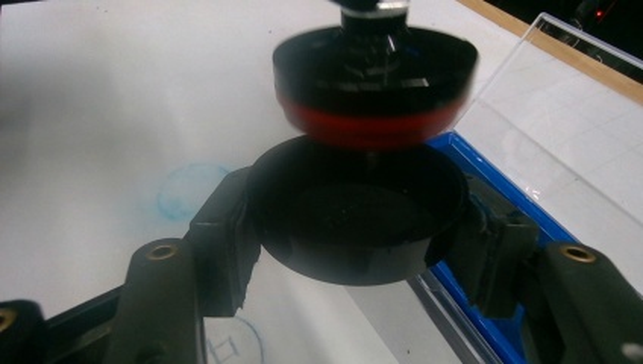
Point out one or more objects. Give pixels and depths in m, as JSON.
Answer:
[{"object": "shallow black cap", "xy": [354, 220], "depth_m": 0.099}]

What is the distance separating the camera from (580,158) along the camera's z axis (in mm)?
248

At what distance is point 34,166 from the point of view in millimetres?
196

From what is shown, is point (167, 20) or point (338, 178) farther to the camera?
point (167, 20)

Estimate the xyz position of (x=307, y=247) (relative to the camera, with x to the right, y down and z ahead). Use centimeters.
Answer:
(-0.3, 1.5, 7.5)

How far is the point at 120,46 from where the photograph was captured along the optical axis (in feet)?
0.949

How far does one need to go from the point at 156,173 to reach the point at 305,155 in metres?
0.129

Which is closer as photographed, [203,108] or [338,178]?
[338,178]

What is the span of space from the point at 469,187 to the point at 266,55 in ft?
0.848

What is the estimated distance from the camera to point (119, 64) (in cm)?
27.1

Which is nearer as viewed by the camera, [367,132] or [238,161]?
[367,132]

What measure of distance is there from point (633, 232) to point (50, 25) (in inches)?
19.16

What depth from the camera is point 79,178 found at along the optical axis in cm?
19.3

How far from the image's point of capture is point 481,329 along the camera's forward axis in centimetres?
14.3

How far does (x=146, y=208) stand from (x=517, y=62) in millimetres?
369

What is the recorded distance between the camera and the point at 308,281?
164 millimetres

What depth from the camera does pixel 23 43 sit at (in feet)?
0.910

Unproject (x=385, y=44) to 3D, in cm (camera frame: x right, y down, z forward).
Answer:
(1.6, -3.4, 8.0)
